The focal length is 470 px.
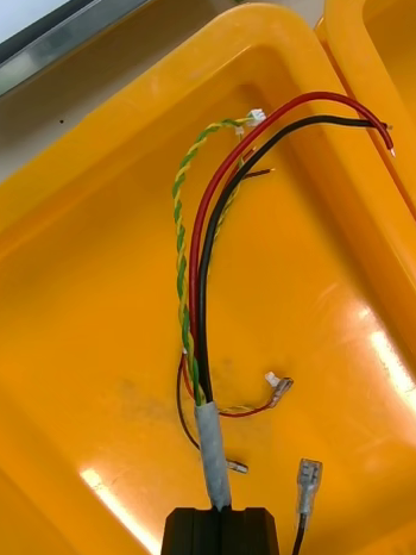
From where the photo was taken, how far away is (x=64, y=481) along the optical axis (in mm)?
305

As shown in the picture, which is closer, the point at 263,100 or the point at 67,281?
the point at 263,100

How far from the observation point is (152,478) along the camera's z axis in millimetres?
303

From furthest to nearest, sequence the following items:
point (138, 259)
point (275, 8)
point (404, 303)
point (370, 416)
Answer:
point (370, 416)
point (138, 259)
point (404, 303)
point (275, 8)

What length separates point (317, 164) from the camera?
0.231 m

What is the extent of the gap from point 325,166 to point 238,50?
67mm

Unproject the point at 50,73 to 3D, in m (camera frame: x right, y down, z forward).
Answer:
(-0.081, -0.105, 0.247)

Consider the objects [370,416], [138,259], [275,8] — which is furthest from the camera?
[370,416]

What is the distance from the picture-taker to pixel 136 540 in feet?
1.040

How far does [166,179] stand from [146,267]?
50mm

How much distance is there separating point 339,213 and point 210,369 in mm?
118

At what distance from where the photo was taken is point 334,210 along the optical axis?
0.256 metres

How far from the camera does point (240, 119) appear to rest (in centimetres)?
24.3

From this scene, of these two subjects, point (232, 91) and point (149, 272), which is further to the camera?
point (149, 272)

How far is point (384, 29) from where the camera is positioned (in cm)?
23.8

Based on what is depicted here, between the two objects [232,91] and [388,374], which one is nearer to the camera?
[232,91]

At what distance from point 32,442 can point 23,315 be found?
8.6 cm

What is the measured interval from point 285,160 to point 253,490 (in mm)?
210

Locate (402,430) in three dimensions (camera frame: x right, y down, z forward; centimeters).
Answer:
(12.5, 9.8, 29.4)

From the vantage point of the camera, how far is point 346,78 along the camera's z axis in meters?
0.184

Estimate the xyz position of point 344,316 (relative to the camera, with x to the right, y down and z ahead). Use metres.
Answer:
(0.081, 0.023, 0.275)

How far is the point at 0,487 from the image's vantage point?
0.297 metres

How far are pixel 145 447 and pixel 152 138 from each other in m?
0.188
